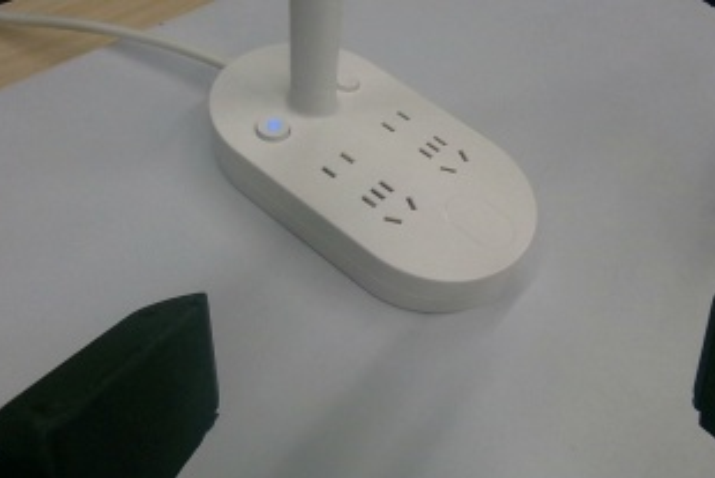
Is it accurate to tell a viewer of this photo that the blue-lit button at 271,128 sits on the left side of the power strip? Answer: yes
In 'from the camera, the blue-lit button at 271,128 is on the ___ of the power strip', which option is incorrect, right or left? Answer: right
